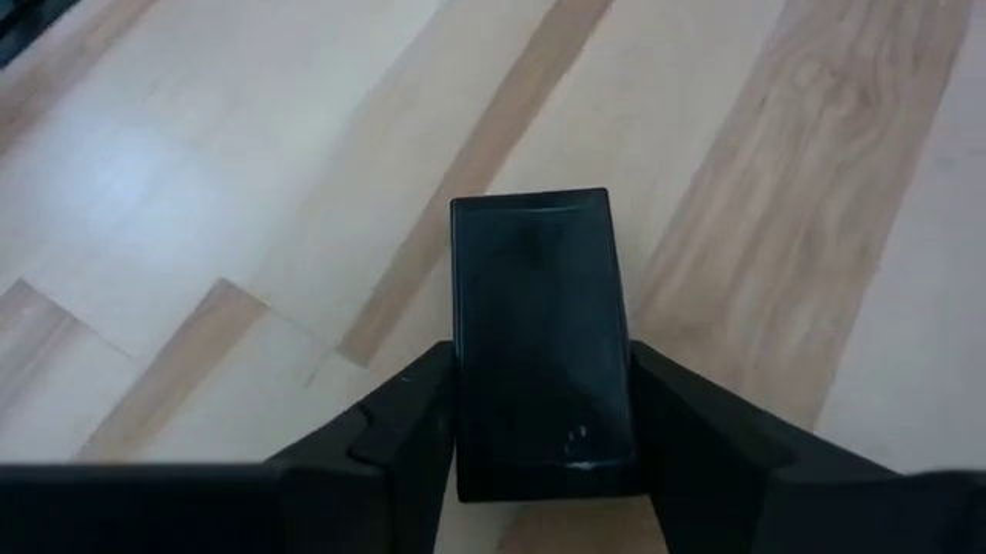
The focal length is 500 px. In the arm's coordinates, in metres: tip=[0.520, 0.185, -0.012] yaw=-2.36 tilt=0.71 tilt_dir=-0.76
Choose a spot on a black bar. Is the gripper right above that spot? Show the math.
Black bar: pixel (539, 342)
Going straight down, the gripper lands at: (541, 364)
Offset right in the picture ≈ -0.001 m
Offset up in the picture ≈ 0.000 m
Picture right, in the arm's axes = (cos(yaw), sin(yaw)) = (cos(-2.36), sin(-2.36)) = (-0.710, -0.704)
Picture up, in the arm's axes = (-sin(yaw), cos(yaw)) = (0.704, -0.710)
Move = offset right × picture right + offset up × picture up = -0.001 × (-0.710, -0.704) + 0.000 × (0.704, -0.710) = (0.001, 0.001) m
New position = tip + move = (0.520, 0.185) + (0.001, 0.001) = (0.521, 0.186) m
Distance to move = √(0.001² + 0.001²) = 0.001 m
Lined up (within 0.02 m)? 0.001 < 0.02, so yes
